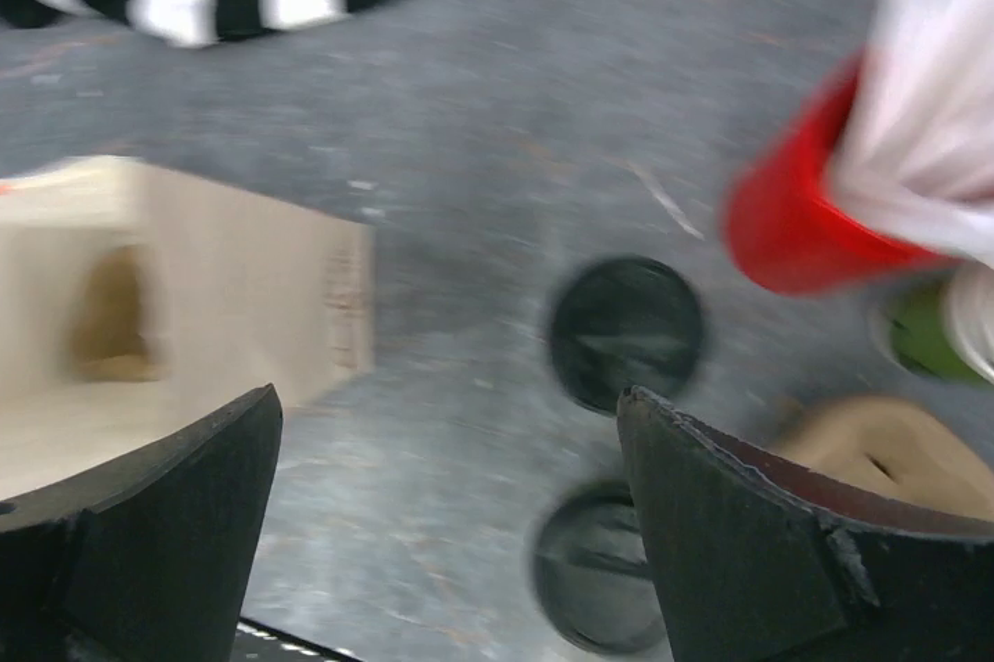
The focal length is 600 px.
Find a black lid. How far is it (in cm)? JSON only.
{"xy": [626, 323], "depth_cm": 32.1}
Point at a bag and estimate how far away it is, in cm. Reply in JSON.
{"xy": [943, 135], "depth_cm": 28.5}
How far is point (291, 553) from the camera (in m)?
0.462
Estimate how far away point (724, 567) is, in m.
0.092
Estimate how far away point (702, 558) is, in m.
0.099
